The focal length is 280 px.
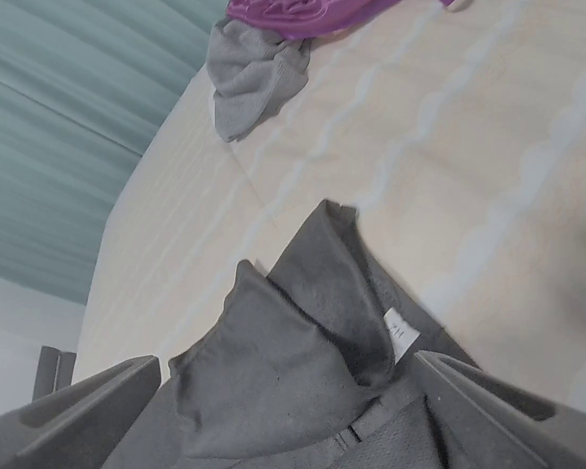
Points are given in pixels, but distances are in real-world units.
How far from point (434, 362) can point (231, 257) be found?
0.212m

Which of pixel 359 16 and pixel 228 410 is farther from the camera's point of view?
pixel 359 16

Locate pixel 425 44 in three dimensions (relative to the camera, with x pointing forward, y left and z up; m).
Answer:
(0.182, -0.109, 0.151)

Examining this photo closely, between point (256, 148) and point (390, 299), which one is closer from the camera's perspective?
point (390, 299)

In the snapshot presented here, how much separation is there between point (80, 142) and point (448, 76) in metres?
1.848

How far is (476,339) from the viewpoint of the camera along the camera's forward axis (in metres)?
0.106

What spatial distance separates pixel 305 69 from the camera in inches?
11.86

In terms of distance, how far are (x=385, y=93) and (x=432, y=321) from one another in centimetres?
16.8

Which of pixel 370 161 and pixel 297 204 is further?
pixel 297 204

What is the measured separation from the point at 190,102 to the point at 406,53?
2.378ft

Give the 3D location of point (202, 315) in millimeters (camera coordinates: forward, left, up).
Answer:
(265, 90, -82)

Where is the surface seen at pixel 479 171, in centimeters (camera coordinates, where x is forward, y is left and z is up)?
(12.8, -9.8, 3.2)

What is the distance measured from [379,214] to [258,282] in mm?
99

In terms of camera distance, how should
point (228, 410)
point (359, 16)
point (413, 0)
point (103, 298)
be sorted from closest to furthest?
1. point (228, 410)
2. point (413, 0)
3. point (359, 16)
4. point (103, 298)

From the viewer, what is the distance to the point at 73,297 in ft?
6.871

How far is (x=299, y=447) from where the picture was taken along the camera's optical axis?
0.435 ft

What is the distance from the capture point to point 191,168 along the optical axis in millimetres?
454

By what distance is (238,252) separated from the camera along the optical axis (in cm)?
26.0

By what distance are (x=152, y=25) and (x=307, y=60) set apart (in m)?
1.355

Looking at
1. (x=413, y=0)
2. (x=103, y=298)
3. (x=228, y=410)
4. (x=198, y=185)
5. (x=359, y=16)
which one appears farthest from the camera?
(x=103, y=298)

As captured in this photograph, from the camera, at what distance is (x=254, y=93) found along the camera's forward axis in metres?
0.308

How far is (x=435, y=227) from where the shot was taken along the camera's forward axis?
0.138 meters

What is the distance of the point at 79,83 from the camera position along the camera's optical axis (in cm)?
111.5
